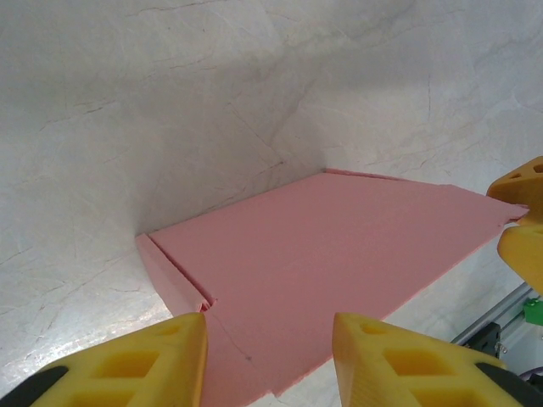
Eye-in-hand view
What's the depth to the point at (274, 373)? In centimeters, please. 9.0 centimeters.
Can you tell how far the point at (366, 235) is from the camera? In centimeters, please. 15.3 centimeters.
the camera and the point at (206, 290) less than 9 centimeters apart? No.
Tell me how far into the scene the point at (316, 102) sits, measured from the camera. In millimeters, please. 255 millimeters.
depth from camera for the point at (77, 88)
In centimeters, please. 17.2 centimeters.
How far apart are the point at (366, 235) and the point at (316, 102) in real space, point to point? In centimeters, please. 13.8 centimeters.
